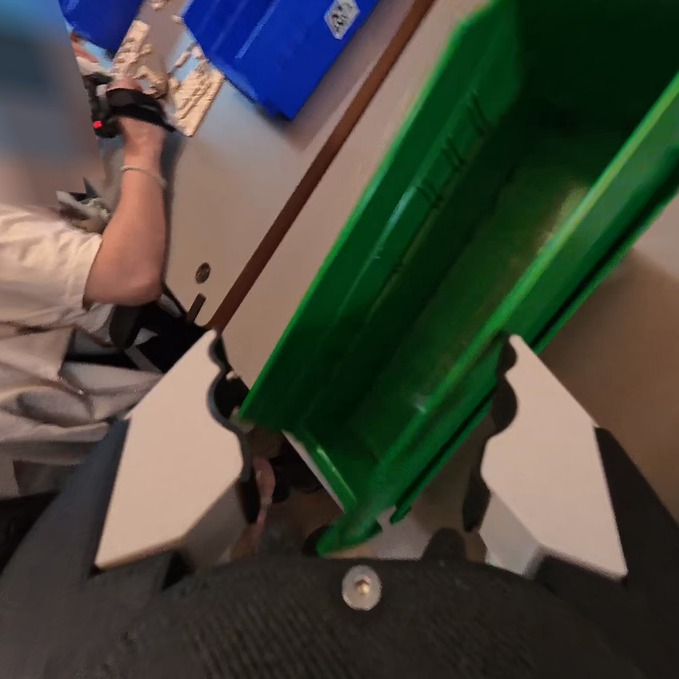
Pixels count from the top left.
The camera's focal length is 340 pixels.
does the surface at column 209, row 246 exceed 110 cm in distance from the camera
no
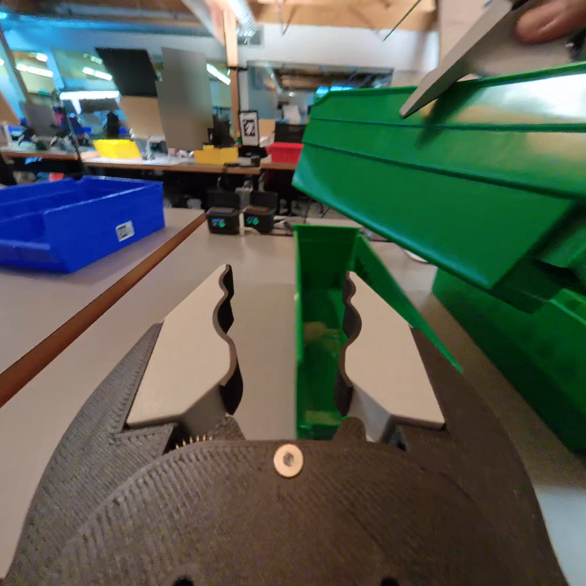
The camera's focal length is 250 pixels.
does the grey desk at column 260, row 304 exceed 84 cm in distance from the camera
no
